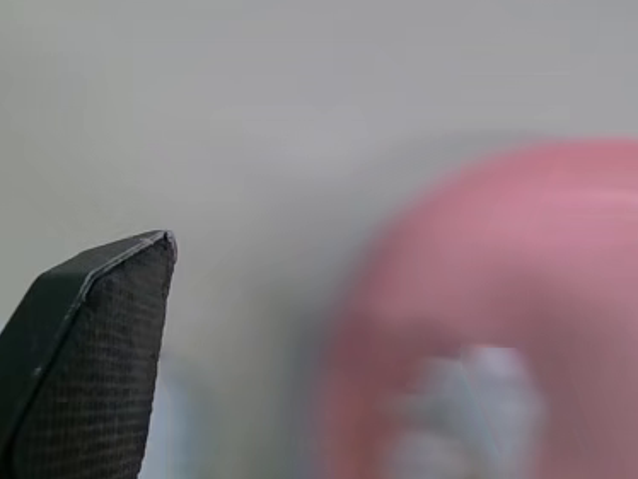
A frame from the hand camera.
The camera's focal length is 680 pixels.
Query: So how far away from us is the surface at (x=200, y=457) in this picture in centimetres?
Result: 14.5
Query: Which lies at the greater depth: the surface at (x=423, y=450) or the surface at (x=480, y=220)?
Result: surface at (x=480, y=220)
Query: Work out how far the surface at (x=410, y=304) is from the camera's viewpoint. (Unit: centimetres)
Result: 17.5
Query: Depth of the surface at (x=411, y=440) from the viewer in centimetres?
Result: 15.2
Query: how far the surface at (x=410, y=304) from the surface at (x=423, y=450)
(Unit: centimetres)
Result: 3.9
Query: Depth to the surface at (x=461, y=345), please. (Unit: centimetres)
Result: 16.5
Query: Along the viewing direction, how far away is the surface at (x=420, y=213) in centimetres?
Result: 19.5
